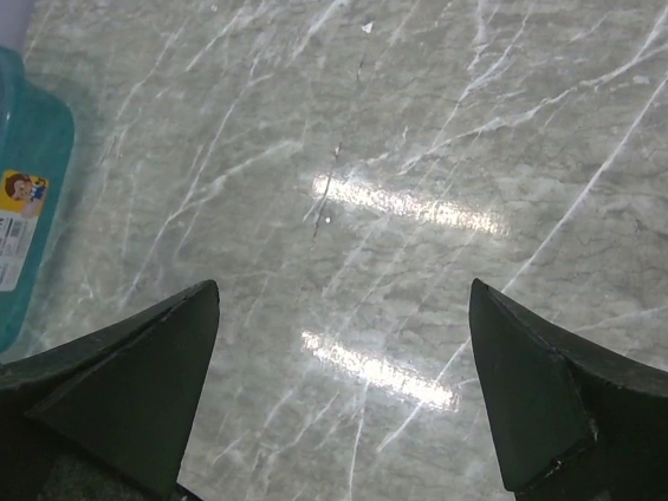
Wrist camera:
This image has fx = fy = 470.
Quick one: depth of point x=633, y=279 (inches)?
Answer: 10.5 inches
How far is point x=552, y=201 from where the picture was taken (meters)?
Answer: 0.291 meters
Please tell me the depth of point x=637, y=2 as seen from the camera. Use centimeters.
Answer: 27.7 centimeters
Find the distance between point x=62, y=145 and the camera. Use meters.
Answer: 0.522 meters
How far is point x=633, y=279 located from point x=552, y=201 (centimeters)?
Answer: 6.6 centimeters
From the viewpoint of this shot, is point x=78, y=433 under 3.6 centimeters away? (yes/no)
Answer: no
